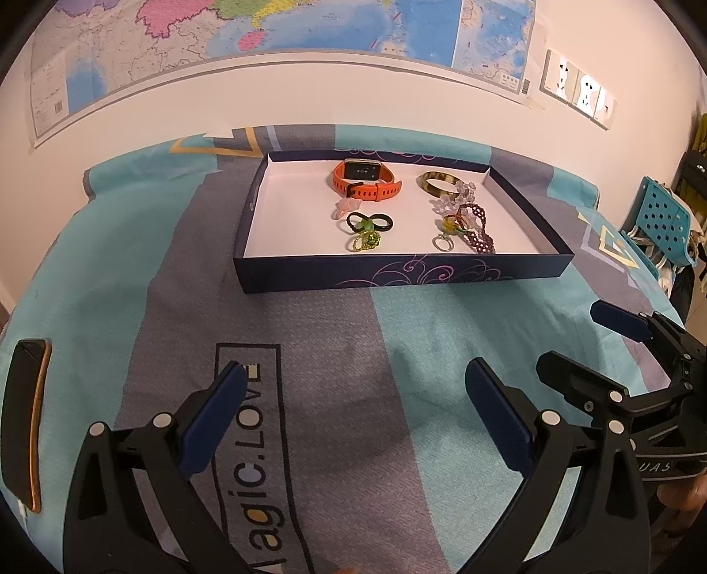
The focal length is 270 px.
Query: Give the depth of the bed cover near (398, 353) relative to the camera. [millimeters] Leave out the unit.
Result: 158
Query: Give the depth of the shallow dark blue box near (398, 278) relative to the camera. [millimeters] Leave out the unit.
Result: 188
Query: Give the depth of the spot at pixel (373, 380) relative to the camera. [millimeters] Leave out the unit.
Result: 145
